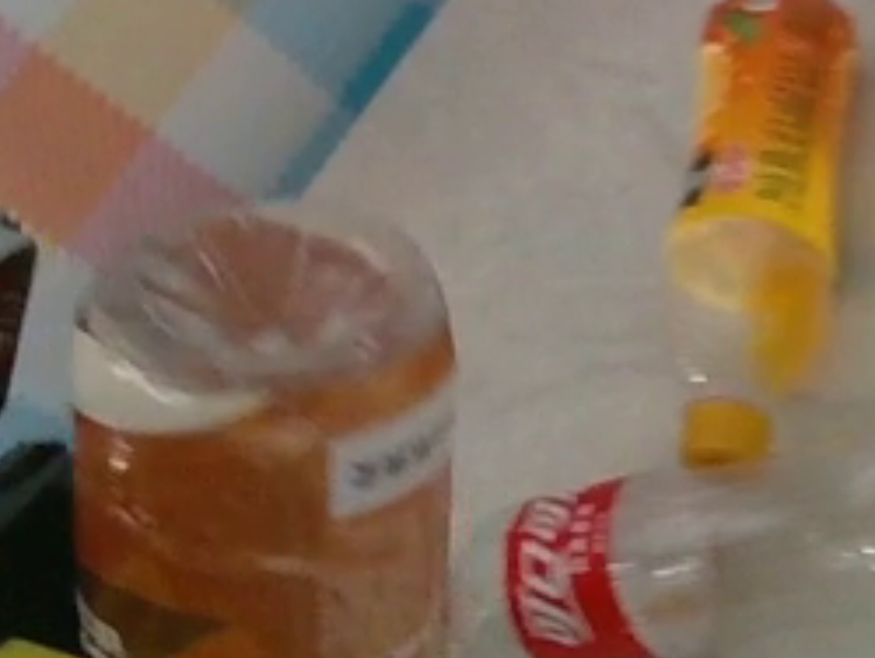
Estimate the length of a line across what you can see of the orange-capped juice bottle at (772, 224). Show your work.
True size ≈ 5.8 cm
Endpoints: (678, 215), (835, 230)
Apparent size = √((835 - 678)² + (230 - 215)²) = 158 px
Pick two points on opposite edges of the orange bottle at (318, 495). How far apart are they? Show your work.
True size ≈ 5.6 cm
Endpoints: (78, 489), (449, 499)
Apparent size = √((449 - 78)² + (499 - 489)²) = 371 px
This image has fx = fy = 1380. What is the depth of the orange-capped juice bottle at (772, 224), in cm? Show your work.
Distance = focal length × true size / apparent size = 1380 × 5.8 / 158 = 50.7 cm
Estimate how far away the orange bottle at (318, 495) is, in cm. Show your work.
Distance = focal length × true size / apparent size = 1380 × 5.6 / 371 = 20.8 cm
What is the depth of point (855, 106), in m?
0.573
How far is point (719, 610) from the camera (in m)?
0.446
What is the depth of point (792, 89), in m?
0.528
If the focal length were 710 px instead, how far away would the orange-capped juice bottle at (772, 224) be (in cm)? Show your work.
Distance = focal length × true size / apparent size = 710 × 5.8 / 158 = 26.1 cm
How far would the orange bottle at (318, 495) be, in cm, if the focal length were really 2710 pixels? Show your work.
Distance = focal length × true size / apparent size = 2710 × 5.6 / 371 = 40.9 cm
